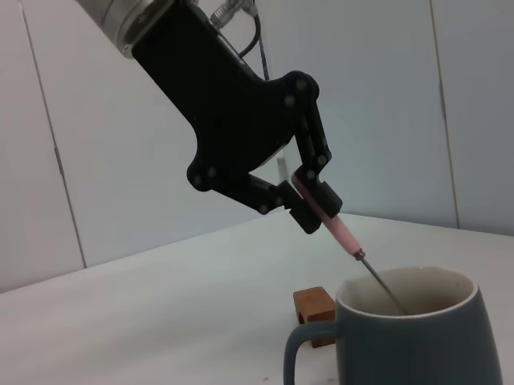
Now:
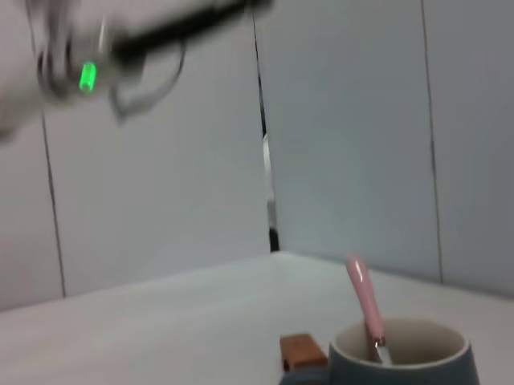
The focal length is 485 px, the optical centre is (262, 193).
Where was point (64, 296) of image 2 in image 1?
[84, 266]
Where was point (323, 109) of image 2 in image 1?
[328, 59]
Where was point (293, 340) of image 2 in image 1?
[306, 295]
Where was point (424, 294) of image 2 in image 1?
[440, 241]
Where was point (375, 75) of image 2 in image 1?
[380, 18]
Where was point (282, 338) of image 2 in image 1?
[295, 294]
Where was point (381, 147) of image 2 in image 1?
[390, 93]
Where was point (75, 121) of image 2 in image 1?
[77, 91]
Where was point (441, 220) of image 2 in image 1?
[455, 165]
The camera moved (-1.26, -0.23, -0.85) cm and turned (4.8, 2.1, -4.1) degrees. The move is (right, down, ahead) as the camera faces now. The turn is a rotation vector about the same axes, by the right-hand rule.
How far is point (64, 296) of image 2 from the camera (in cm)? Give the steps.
Match in image 1: (84, 266)
Lens distortion: small
Without the rotation = (84, 266) rotated by (-4.8, -2.1, 4.1) degrees = (54, 295)
Shift in x = 54 − 64 = -10 px
Pixels from centre = 54 − 262 = -208 px
Depth = (focal length × move right − pixels from centre × move ahead) ÷ shift = (485 × (-1.26) − (-208) × (-0.85)) ÷ (-10) = (-611.1 − 176.8) ÷ (-10) = -787.9 ÷ (-10) = 78.8 cm
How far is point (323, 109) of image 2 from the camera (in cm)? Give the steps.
Match in image 1: (328, 59)
Lens distortion: small
Without the rotation = (328, 59) rotated by (-4.8, -2.1, 4.1) degrees = (317, 107)
Shift in x = 317 − 323 = -6 px, too small to triangulate
Depth ≈ 88.5 cm
